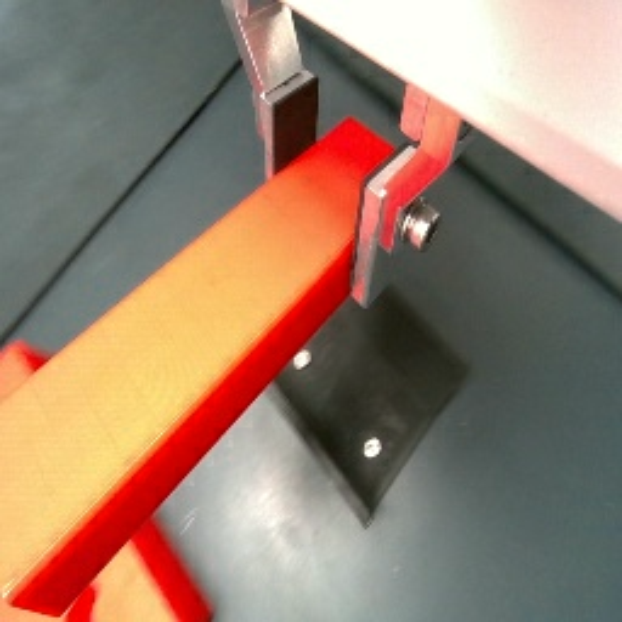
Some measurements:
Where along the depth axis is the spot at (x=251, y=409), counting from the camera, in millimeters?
318 mm

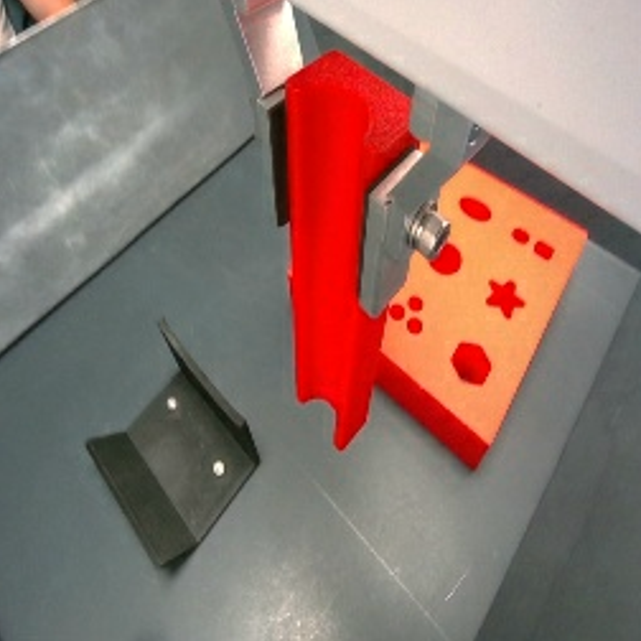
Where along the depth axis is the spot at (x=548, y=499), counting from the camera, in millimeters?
346 mm

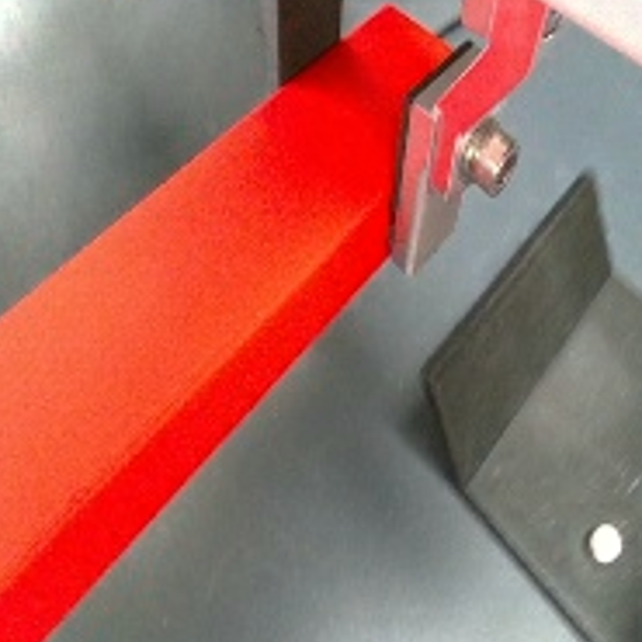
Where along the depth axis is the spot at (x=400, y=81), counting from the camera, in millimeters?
162 mm

